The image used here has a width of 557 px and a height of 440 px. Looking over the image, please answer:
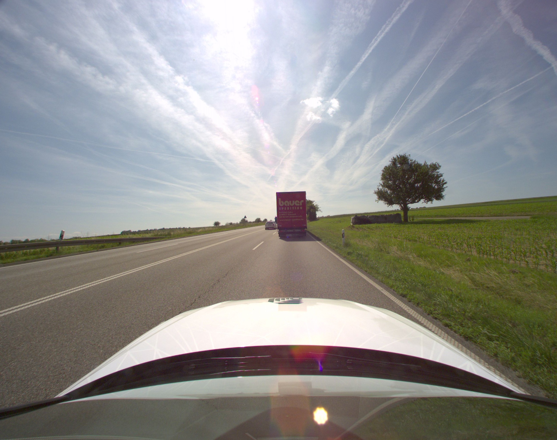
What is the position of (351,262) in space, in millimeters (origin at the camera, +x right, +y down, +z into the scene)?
(2414, 1518, 7257)

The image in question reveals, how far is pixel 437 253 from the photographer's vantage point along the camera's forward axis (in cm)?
897

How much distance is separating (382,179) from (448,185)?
9806 millimetres

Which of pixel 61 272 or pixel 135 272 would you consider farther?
pixel 61 272

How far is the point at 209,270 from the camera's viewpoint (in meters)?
6.56

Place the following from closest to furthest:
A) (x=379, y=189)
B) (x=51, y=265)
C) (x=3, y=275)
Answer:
(x=3, y=275) → (x=51, y=265) → (x=379, y=189)

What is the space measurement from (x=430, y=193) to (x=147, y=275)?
40583mm

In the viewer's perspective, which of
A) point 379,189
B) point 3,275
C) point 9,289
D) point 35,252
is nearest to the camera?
point 9,289

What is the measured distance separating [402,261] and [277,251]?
5.18 m

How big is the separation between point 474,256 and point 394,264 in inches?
176

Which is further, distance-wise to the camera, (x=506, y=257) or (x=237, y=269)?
(x=506, y=257)

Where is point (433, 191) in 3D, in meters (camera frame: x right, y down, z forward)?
(25.72, -4.61, 35.36)

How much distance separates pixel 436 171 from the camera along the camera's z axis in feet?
106

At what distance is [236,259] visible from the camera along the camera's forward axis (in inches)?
330

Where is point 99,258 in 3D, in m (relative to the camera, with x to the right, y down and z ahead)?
(-8.55, 1.85, 9.73)

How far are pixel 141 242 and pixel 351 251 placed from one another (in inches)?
643

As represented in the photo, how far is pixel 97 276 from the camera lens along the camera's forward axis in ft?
20.2

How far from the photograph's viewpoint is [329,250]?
10106mm

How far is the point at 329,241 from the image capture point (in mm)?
13320

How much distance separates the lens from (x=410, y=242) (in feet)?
40.8

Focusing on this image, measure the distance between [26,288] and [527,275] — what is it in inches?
516

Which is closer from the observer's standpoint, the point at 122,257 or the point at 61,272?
the point at 61,272

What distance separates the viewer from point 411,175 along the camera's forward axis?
34.8 metres
